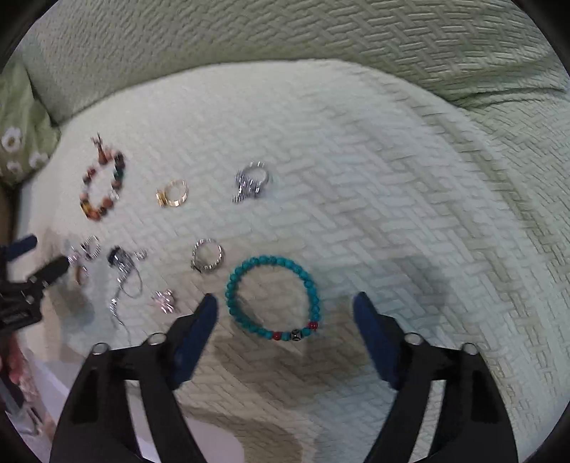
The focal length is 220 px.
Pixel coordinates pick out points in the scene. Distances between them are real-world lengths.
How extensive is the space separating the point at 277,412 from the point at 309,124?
0.224 metres

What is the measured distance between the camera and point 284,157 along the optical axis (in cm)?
15.3

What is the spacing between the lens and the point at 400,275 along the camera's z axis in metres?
0.131

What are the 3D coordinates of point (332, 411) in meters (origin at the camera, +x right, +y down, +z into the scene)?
(0.037, 0.133, 0.125)

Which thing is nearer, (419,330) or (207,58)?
(419,330)

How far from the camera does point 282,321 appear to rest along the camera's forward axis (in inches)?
5.44

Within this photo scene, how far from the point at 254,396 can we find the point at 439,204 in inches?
7.74

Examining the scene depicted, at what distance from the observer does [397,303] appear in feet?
0.425

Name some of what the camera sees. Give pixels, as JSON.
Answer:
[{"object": "teal bracelet", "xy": [273, 297]}]

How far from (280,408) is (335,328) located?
0.077 metres

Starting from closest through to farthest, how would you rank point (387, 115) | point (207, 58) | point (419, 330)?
point (419, 330)
point (387, 115)
point (207, 58)

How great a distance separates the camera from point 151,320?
0.143 m

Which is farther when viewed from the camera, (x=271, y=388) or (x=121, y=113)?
(x=121, y=113)

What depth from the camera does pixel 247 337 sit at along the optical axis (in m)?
0.138

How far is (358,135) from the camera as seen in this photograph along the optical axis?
0.149 metres

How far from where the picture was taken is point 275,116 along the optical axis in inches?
6.26

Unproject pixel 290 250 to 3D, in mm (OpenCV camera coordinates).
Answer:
(4, 10, 144)

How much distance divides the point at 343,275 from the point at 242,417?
0.139 metres
